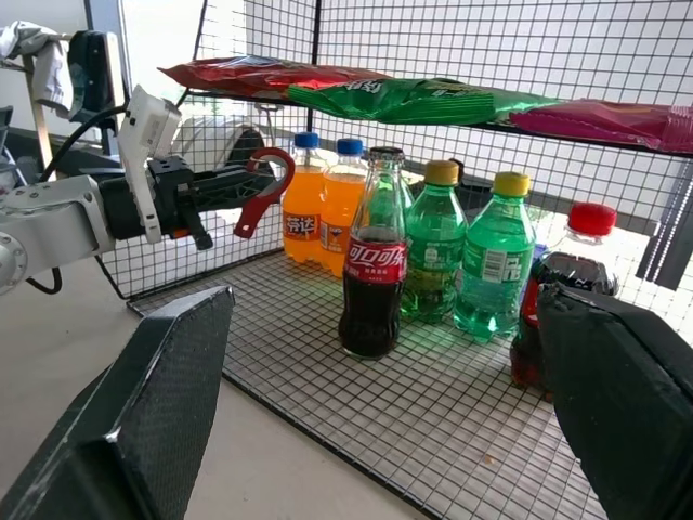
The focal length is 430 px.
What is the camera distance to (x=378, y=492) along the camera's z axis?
0.26 meters

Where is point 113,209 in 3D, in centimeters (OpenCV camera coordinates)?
(-17.4, -3.7, 31.7)

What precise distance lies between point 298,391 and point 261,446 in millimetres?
58

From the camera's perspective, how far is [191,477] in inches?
2.95

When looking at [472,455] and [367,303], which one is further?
[367,303]

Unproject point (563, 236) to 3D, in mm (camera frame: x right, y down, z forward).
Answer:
(163, -16, 318)

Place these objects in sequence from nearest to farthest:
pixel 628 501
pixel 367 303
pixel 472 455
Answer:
pixel 628 501, pixel 472 455, pixel 367 303

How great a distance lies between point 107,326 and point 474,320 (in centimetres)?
34.8

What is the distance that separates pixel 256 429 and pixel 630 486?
27.0cm

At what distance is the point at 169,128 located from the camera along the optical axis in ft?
1.00

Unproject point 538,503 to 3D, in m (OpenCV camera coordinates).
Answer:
(0.115, 0.146, 0.253)

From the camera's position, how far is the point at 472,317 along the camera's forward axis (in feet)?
1.35

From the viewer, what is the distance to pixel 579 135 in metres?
0.21

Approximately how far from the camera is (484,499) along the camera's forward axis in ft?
0.83

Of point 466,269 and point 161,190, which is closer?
point 161,190

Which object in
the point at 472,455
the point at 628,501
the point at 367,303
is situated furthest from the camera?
the point at 367,303

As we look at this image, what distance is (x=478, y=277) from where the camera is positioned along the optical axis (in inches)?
15.51

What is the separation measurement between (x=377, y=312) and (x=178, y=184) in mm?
188

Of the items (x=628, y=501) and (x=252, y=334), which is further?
(x=252, y=334)

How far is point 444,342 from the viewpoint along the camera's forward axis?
40.7 cm

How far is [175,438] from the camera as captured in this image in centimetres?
6.9

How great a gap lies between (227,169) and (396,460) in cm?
25.9

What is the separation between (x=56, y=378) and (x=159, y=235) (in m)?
0.14
